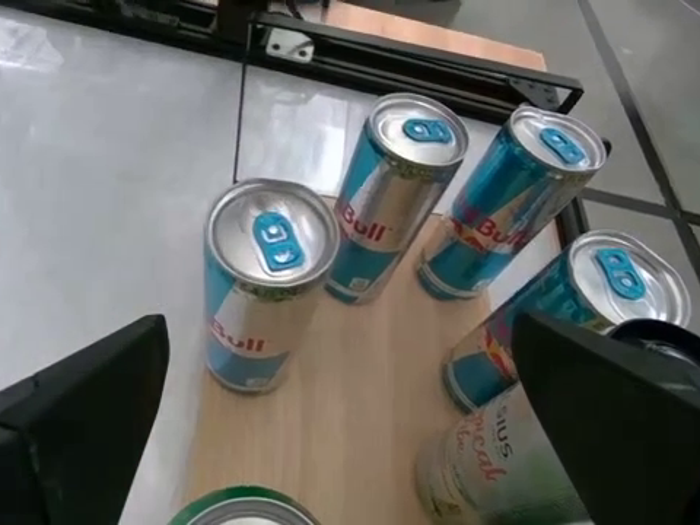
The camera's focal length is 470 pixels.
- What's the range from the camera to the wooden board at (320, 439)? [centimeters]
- 27.3cm.
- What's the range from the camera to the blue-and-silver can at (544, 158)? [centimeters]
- 23.7cm.
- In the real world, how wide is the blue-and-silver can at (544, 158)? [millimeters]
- 49mm.
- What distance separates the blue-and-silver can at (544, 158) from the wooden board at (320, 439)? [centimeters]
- 19.4cm.
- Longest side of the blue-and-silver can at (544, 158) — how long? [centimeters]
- 13.9cm.
